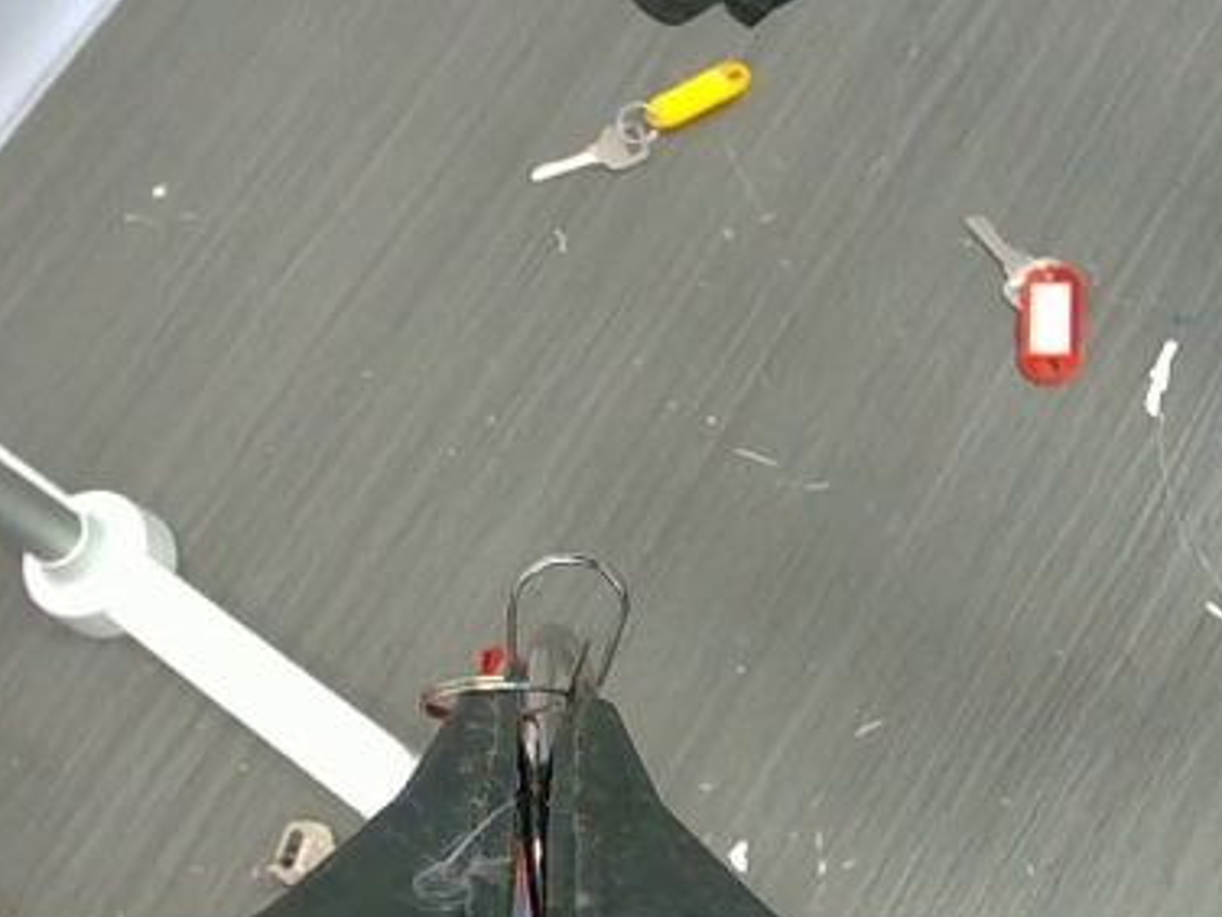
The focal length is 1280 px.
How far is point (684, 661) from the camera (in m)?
0.473
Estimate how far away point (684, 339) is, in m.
0.519
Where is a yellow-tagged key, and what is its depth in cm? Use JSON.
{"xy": [726, 82], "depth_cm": 55.0}
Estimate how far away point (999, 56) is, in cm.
52.9
